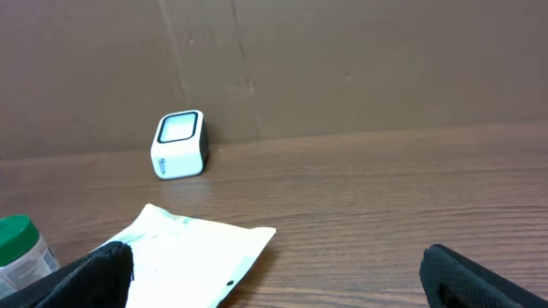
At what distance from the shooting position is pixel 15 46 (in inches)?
26.64

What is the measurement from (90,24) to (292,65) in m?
0.424

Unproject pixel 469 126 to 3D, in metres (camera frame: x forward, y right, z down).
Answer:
(0.550, 0.360, -0.051)

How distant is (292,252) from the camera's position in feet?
1.143

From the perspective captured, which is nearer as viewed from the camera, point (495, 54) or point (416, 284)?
point (416, 284)

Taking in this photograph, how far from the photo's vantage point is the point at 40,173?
27.40 inches

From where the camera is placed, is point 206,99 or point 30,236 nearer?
point 30,236

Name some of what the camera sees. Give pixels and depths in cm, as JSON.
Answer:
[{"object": "brown cardboard wall", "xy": [357, 55], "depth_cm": 54.5}, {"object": "white pouch", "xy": [177, 260], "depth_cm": 33.2}]

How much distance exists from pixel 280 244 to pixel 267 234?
0.040 m

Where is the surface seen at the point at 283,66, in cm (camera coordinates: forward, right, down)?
(57.9, 1.9, -16.8)

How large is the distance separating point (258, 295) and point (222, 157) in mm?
344

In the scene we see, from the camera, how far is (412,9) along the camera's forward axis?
496 mm

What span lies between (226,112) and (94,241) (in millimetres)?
339

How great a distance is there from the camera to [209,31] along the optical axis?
0.577 m

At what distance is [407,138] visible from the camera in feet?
1.793

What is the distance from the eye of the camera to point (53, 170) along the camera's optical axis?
2.299 ft

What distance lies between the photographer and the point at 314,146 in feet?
1.915

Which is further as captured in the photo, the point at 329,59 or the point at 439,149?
the point at 329,59
